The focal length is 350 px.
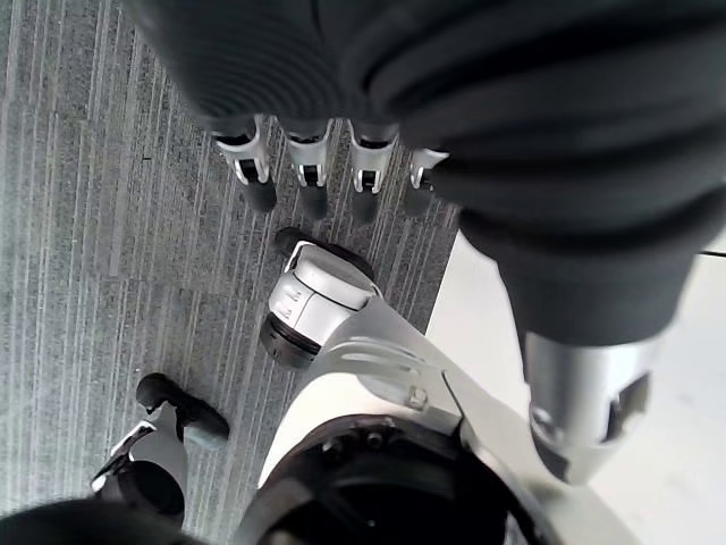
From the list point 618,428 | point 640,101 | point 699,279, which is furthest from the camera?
point 699,279

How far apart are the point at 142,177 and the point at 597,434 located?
69.1 cm

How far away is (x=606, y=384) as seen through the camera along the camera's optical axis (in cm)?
6.9

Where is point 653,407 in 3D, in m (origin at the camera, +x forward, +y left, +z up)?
(0.316, -0.251, -0.100)

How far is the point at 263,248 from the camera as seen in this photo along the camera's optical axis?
642mm

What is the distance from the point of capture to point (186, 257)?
623mm

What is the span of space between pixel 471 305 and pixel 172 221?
1.758ft

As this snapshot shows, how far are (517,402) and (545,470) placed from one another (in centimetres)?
41.5

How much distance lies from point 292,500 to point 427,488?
36 millimetres

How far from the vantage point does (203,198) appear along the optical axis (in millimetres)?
603

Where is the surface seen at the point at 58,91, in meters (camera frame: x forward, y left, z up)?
(0.528, 0.469, 0.305)

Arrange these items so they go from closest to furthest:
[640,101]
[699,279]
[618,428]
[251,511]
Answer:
[640,101] → [618,428] → [251,511] → [699,279]

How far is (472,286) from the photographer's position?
0.646m

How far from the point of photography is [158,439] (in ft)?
1.640

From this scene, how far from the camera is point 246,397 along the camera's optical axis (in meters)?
0.710

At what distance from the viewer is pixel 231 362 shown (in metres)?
0.686

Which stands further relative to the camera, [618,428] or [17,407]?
[17,407]

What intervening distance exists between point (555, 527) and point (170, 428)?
0.605 metres

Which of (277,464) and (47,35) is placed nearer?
(277,464)

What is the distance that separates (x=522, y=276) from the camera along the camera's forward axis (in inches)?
2.55

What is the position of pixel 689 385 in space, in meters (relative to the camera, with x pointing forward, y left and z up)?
(0.293, -0.262, -0.075)

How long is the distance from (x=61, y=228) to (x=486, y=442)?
731 mm

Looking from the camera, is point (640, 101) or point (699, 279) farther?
point (699, 279)
